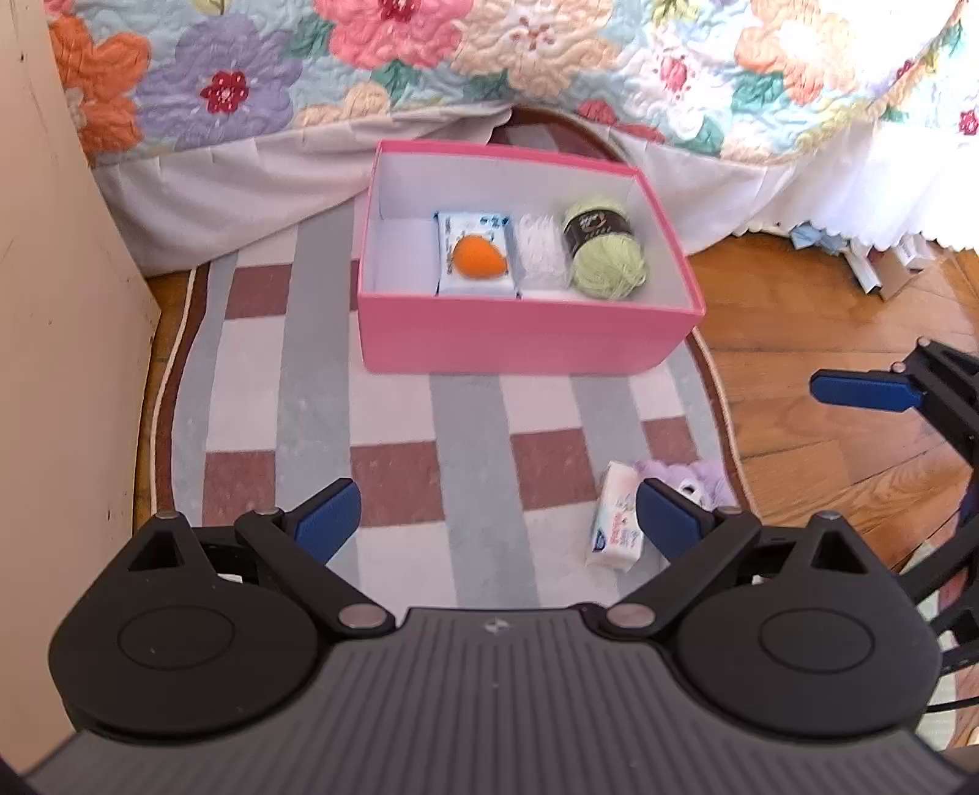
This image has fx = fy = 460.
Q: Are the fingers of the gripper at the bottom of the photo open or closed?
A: Open
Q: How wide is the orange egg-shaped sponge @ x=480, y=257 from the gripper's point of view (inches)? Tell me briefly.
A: Probably around 2.0 in.
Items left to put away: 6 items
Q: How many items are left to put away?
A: 6 items
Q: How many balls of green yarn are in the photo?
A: One
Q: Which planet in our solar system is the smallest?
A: Mercury
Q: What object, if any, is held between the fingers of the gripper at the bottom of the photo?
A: Nothing
